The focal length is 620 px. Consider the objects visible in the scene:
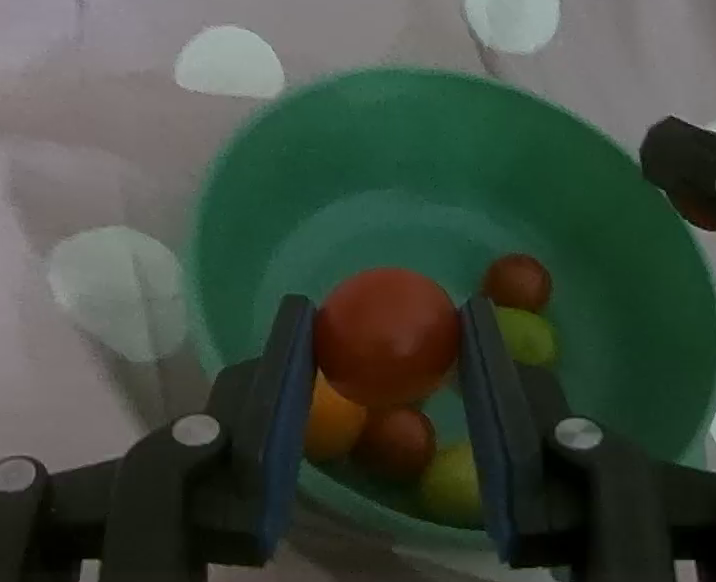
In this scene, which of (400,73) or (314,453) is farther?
(400,73)

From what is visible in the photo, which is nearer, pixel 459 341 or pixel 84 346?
pixel 459 341

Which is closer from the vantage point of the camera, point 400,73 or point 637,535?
point 637,535

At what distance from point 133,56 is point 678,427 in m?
0.345

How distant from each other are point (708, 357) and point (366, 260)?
159 mm

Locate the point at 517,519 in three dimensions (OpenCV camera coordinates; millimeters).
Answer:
(19, 29, 72)

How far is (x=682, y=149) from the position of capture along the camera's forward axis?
0.437 feet

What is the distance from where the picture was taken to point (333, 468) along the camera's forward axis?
0.226m

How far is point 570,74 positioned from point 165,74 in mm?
262

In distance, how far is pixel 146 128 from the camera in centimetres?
30.5

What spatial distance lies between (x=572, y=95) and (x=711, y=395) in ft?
0.806

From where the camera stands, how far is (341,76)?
244 millimetres

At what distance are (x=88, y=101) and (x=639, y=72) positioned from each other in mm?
355

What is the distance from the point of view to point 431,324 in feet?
0.380

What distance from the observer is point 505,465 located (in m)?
0.080

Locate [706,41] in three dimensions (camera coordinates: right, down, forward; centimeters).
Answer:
(24.7, -16.6, 35.5)

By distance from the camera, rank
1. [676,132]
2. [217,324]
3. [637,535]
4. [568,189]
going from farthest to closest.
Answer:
[568,189], [217,324], [676,132], [637,535]

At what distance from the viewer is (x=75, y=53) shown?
31.7 cm

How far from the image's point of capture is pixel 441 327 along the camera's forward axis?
0.117 m

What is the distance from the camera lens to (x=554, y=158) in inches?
10.93

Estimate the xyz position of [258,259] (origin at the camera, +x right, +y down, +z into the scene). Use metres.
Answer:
(-0.042, -0.013, 0.258)

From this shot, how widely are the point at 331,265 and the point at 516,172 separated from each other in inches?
4.00

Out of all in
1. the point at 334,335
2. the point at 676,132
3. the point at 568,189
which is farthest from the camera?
the point at 568,189
